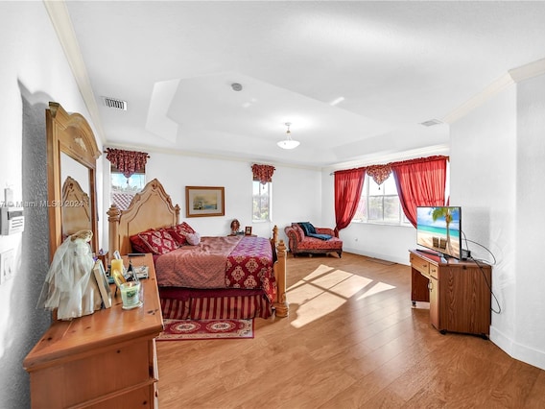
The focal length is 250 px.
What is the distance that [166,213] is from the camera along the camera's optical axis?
3830 millimetres

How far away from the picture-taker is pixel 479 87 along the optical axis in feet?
7.60

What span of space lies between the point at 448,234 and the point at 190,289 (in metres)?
2.87

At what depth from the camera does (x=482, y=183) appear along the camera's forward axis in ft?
8.16

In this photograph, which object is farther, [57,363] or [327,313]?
[327,313]

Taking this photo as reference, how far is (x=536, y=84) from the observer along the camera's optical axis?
2.00m

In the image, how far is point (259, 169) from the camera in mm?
5710

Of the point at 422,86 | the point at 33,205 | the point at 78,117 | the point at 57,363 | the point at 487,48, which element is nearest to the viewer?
the point at 57,363

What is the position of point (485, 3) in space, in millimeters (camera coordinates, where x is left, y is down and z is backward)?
(-1182, -1116, -1388)

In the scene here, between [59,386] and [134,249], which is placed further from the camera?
[134,249]

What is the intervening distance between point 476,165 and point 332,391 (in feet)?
8.26

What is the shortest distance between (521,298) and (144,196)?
4.29 m

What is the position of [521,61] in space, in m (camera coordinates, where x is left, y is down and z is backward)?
(-1.91, -1.10, -1.93)

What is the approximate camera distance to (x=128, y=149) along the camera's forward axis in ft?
14.1

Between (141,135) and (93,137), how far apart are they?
2.20 metres

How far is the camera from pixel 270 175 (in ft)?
19.4

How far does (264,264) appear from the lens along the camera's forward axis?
2.83 m

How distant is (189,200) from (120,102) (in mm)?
2507

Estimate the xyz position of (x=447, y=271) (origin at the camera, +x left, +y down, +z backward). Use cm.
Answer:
(-172, 66, -245)

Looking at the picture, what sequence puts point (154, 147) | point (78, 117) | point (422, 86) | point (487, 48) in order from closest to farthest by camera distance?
point (78, 117) → point (487, 48) → point (422, 86) → point (154, 147)

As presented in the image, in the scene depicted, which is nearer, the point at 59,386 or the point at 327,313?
the point at 59,386

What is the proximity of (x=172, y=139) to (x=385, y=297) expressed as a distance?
162 inches

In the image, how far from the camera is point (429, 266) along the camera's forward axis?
2672mm
